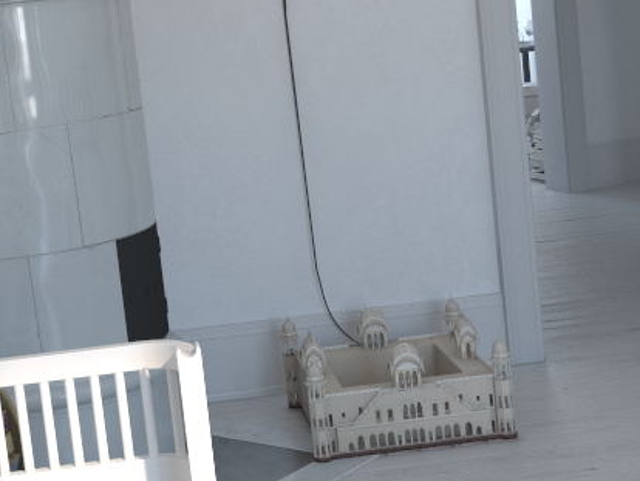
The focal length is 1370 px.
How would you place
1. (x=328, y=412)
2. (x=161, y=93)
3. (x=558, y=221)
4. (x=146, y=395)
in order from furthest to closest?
(x=558, y=221) > (x=161, y=93) > (x=328, y=412) > (x=146, y=395)

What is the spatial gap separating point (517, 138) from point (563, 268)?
1.48 meters

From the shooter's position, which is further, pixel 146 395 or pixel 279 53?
pixel 279 53

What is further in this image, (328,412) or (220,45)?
(220,45)

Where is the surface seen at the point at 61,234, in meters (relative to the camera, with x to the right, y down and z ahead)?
(-0.65, -0.01, 3.41)

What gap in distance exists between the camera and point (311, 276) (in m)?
4.22

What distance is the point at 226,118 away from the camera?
13.4 feet

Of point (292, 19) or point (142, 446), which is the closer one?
point (142, 446)

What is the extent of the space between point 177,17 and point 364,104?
621 millimetres

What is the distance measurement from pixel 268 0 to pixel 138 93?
2.02ft

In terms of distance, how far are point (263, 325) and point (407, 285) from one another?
458mm

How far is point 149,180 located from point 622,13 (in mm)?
4278

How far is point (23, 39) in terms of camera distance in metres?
3.31

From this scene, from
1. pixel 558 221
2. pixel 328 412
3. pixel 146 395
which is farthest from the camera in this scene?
pixel 558 221

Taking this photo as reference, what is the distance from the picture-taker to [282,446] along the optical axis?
3.73 m

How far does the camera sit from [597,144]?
7346mm

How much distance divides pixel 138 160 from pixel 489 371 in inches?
42.4

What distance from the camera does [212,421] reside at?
4.00 meters

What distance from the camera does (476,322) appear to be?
431cm

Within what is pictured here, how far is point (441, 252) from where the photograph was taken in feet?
14.0

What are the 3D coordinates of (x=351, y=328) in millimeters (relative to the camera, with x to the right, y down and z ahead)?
(93, 268, 4245)

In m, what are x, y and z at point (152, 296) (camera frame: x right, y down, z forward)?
(-0.45, 0.15, 3.67)

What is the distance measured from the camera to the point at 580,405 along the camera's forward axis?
12.7 feet
